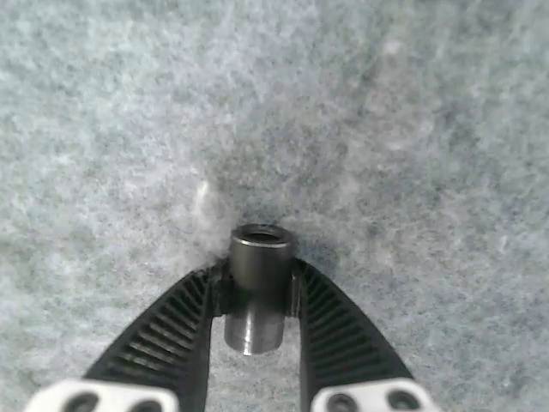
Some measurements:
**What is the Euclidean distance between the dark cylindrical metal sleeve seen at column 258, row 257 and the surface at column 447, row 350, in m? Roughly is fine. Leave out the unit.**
0.07

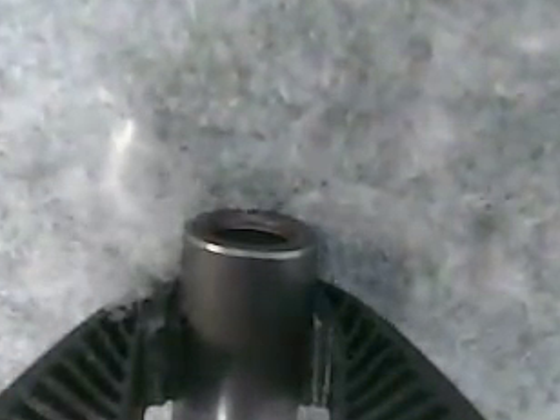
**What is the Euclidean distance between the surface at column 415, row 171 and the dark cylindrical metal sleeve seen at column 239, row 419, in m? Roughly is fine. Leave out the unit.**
0.04

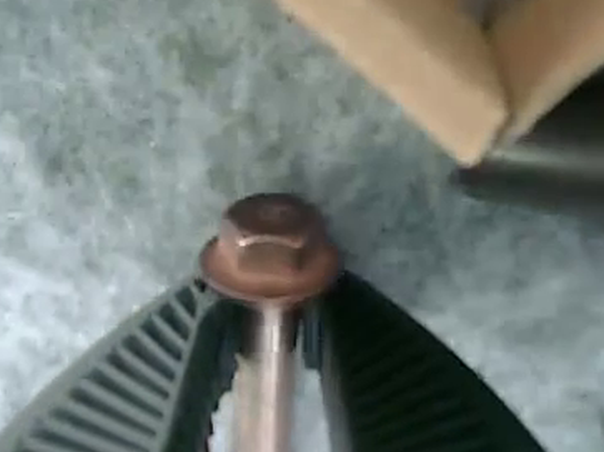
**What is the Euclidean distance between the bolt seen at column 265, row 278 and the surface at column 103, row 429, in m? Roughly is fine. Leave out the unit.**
0.03

